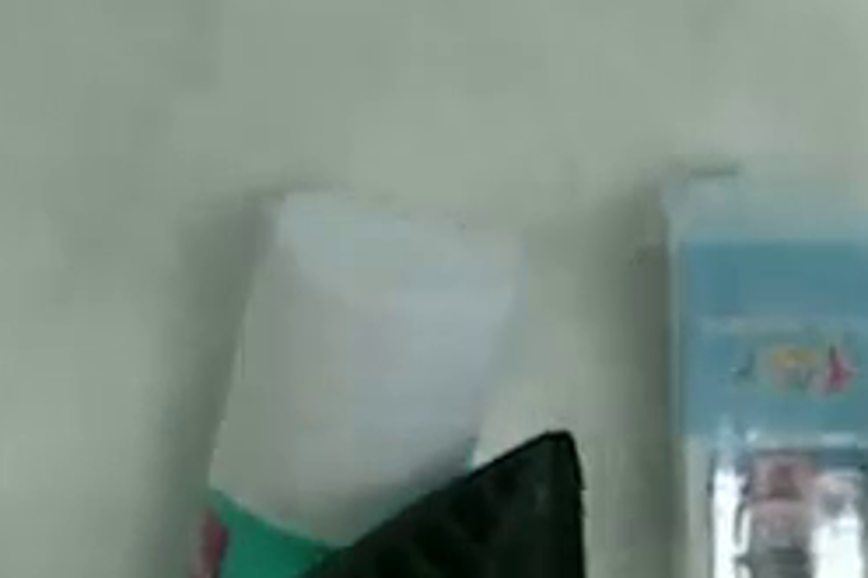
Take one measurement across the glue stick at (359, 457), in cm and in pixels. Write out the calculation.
Physical size ≈ 1.9 cm
Edges: (217, 424), (445, 478)
Size in pixels = √((445 − 217)² + (478 − 424)²) = 234 px
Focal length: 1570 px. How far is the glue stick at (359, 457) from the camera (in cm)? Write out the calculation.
Distance from the camera = focal length × physical size ÷ size in pixels = 1570 × 1.9 ÷ 234 = 12.7 cm
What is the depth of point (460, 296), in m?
0.125
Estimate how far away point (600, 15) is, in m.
0.128
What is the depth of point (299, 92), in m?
0.129
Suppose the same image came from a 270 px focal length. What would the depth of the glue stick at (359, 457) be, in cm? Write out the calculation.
Distance from the camera = focal length × physical size ÷ size in pixels = 270 × 1.9 ÷ 234 = 2.2 cm
